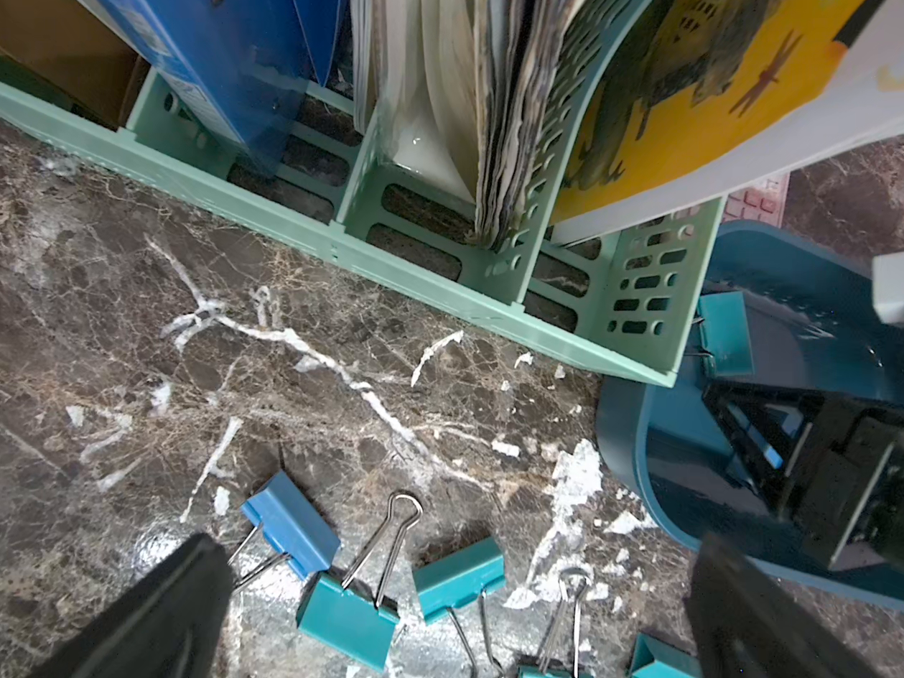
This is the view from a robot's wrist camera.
### Pushing the blue clip at pixel (x=281, y=513) leftward: does that bring it nearer the image centre?
no

### For a loop over y counting up from 0 in top-left-origin pixel coordinates, which is reached first, the blue clip at pixel (x=281, y=513) or the teal clip at pixel (x=352, y=624)?
the blue clip

### Suppose a haze effect is added that grows stronger toward the top of the picture; which of the teal clip at pixel (x=352, y=624) or the blue clip at pixel (x=281, y=513) looks hazier?
the blue clip

